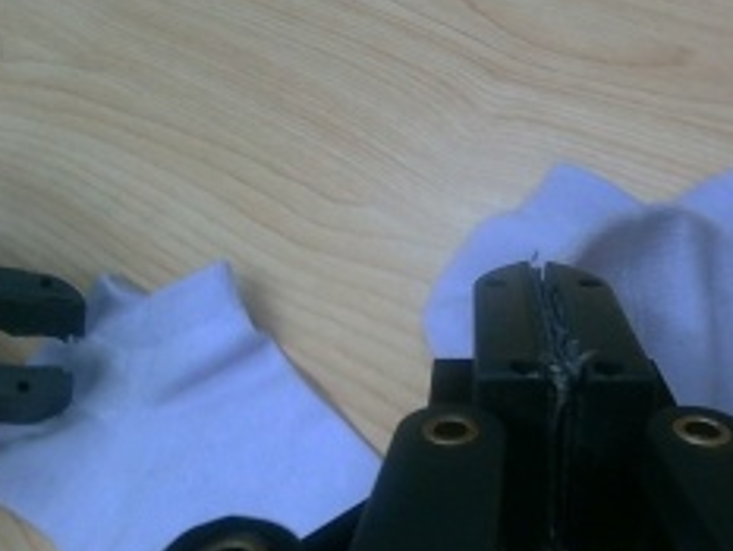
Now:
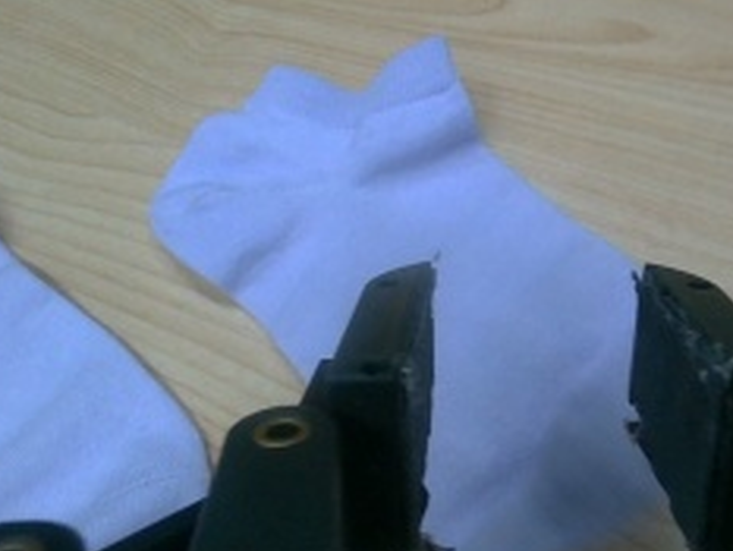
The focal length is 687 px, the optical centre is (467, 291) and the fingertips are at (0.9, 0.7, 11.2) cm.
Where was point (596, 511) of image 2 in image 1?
out of view
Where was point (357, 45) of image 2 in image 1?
[642, 140]
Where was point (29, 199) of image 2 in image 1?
[298, 294]
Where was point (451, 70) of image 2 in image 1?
out of view
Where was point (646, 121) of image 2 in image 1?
out of view
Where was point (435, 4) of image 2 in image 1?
[732, 94]
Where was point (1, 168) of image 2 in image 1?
[271, 255]
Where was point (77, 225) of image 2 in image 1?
[345, 329]
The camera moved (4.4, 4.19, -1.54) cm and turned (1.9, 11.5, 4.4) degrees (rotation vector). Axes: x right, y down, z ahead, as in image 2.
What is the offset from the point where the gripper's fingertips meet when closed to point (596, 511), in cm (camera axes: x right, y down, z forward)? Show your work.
Match in image 1: out of view, so can't triangulate
Depth by eye ≈ 15.0 cm
Right of the camera = (x − centre x) × depth / focal length = (596 − 467) × 15.0 / 687 = 2.8 cm
Down from the camera = (y − centre y) × depth / focal length = (511 − 291) × 15.0 / 687 = 4.8 cm
Offset = (right, down, depth) − fingertips = (2.8, 4.8, 15.0) − (0.9, 0.7, 11.2) = (1.9, 4.1, 3.8) cm
Between the fingers? no
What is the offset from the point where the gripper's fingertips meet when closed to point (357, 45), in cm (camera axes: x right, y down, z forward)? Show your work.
Match in image 1: (642, 140)
Lens distortion: small
Corrected for the turn = (642, 140) rotated by (-1.9, -11.5, -4.4) degrees = (489, 160)
Parallax in x = 489 − 357 = 132 px
Pixels from centre = 489 − 467 = 22 px
Depth = (focal length × move right − pixels from centre × move ahead) / parallax = (687 × 4.4 − 22 × (-1.54)) / 132 = (3022.8 − (-33.88)) / 132 = 3056.68 / 132 = 23.2 cm
Right of the camera = (x − centre x) × depth / focal length = (357 − 467) × 23.2 / 687 = -3.7 cm
Down from the camera = (y − centre y) × depth / focal length = (45 − 291) × 23.2 / 687 = -8.3 cm
Offset = (right, down, depth) − fingertips = (-3.7, -8.3, 23.2) − (0.9, 0.7, 11.2) = (-4.6, -9.0, 12.0) cm
Between the fingers? no
